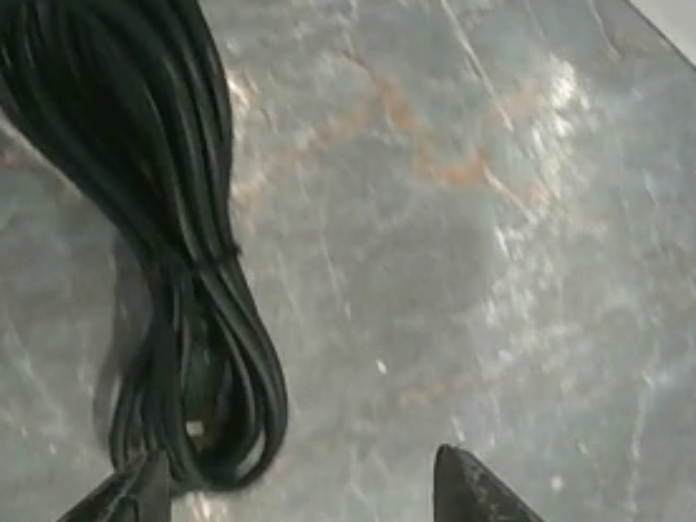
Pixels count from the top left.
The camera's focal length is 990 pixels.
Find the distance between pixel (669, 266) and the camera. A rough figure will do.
24 cm
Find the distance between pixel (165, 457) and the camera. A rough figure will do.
19 cm
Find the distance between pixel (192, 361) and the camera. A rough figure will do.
18 cm
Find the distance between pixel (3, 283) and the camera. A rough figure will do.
18 cm
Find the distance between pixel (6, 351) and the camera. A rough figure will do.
18 cm
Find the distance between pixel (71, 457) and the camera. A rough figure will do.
20 cm
